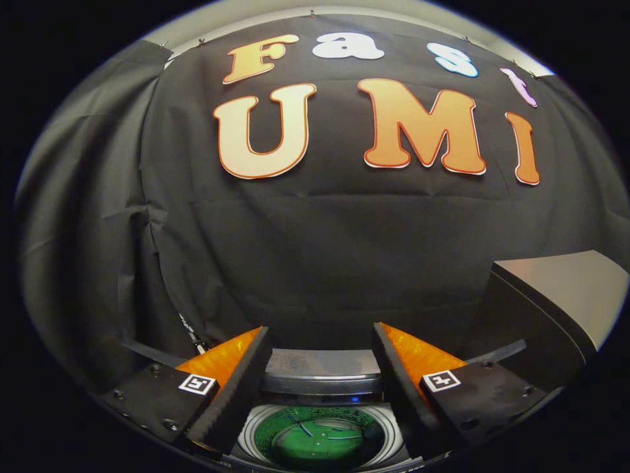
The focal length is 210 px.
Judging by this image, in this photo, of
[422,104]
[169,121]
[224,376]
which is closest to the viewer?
[224,376]

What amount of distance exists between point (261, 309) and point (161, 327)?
45.0 centimetres

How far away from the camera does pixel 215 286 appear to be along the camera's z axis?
0.771 meters

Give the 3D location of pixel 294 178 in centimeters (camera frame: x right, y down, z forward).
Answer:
(-5.9, -19.6, 60.9)

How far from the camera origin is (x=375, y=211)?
0.589m

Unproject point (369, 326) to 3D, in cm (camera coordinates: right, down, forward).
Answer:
(19.0, 36.1, 68.0)

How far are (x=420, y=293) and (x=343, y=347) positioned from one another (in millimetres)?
383

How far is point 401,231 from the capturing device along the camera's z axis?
588 millimetres

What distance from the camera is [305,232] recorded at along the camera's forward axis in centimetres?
64.3

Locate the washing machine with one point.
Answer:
(321,368)

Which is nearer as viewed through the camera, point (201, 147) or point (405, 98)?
point (405, 98)

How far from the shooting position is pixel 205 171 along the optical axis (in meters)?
0.660

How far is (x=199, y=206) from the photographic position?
27.26 inches

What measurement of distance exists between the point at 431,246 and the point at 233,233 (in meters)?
0.638

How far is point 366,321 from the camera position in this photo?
677 millimetres

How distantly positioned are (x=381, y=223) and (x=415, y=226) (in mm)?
102

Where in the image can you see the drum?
[321, 440]

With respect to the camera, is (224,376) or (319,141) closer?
(224,376)

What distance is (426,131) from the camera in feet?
1.621
